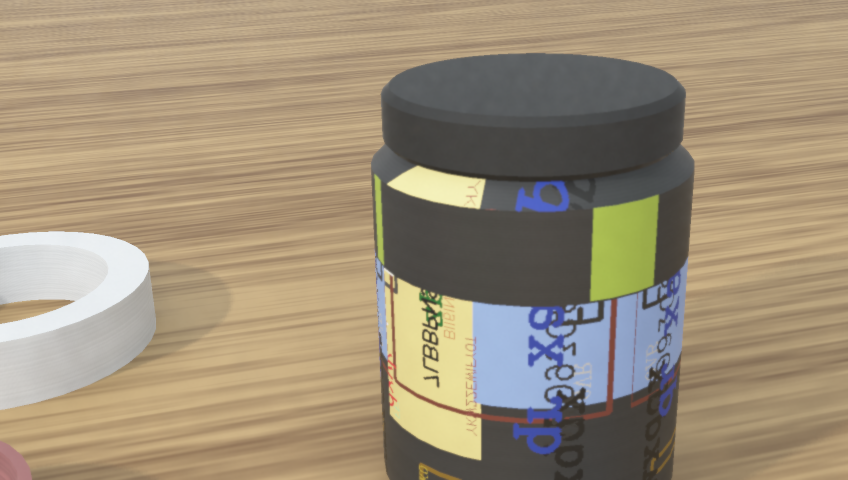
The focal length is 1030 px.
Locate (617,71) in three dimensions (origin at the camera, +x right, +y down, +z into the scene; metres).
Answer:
(0.050, -0.043, 0.264)

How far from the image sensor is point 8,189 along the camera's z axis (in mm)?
559

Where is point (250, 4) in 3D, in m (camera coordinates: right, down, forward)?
(-0.200, -0.271, 1.188)

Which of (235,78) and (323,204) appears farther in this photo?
(235,78)

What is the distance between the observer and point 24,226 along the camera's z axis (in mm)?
503

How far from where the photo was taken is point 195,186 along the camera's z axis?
21.88 inches

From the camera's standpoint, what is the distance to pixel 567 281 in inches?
9.14

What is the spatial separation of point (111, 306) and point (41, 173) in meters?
0.263

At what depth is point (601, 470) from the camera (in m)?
0.253

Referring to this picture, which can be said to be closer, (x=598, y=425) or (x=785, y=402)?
(x=598, y=425)

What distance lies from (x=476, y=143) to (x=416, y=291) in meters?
0.041

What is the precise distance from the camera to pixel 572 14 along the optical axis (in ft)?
3.485

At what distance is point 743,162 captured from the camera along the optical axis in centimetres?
57.1

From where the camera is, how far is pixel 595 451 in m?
0.250

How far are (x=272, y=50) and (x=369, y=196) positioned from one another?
0.426m

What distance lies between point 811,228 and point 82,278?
321 millimetres

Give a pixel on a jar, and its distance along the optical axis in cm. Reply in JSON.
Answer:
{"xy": [531, 268], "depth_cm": 23.1}

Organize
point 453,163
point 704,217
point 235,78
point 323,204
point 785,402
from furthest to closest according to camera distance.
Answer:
1. point 235,78
2. point 323,204
3. point 704,217
4. point 785,402
5. point 453,163
